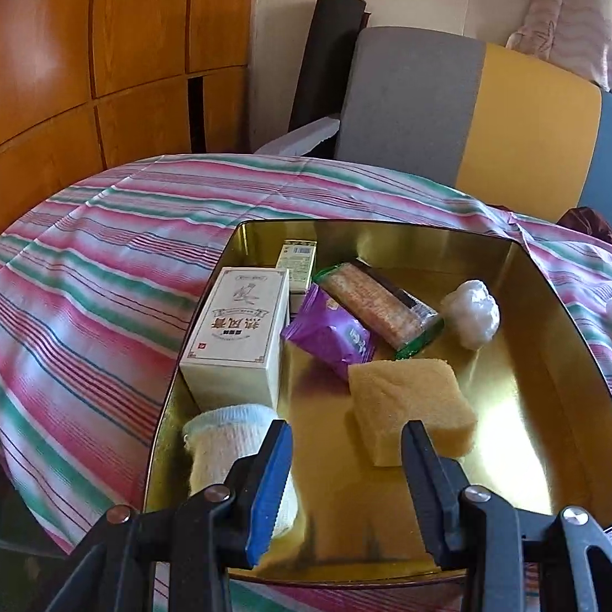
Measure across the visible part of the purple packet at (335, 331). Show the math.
Physical size ≈ 3.8 cm
Edges: (317, 358), (348, 313)
Size in pixels = √((348 - 317)² + (358 - 313)²) = 55 px
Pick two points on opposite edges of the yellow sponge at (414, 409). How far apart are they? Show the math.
Physical size ≈ 6.7 cm
Edges: (354, 418), (468, 402)
Size in pixels = √((468 - 354)² + (418 - 402)²) = 115 px
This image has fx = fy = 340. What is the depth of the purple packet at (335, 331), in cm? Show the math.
Distance = focal length · physical size / size in pixels = 340 · 3.8 / 55 = 23.5 cm
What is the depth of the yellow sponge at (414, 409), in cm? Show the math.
Distance = focal length · physical size / size in pixels = 340 · 6.7 / 115 = 19.8 cm
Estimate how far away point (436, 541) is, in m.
0.070
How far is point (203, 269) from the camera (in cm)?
31.7
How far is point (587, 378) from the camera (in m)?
0.206
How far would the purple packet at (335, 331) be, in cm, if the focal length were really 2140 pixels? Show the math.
Distance = focal length · physical size / size in pixels = 2140 · 3.8 / 55 = 147.9 cm
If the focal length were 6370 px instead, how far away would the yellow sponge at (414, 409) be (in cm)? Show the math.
Distance = focal length · physical size / size in pixels = 6370 · 6.7 / 115 = 371.1 cm
